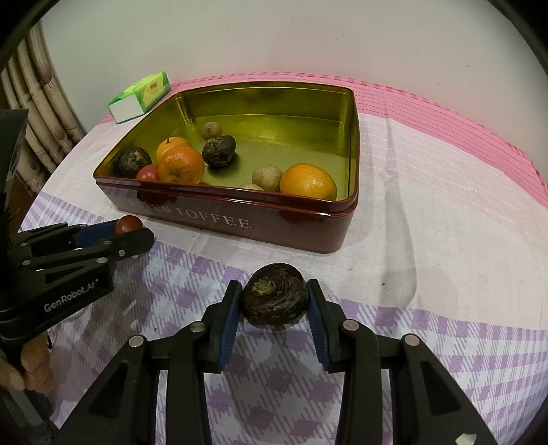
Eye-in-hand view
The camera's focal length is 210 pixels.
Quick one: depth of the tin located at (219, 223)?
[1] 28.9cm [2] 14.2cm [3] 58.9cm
[2]

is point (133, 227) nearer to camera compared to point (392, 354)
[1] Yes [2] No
[2]

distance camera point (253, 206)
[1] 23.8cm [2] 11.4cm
[2]

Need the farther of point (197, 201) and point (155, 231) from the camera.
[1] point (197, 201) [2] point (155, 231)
[2]

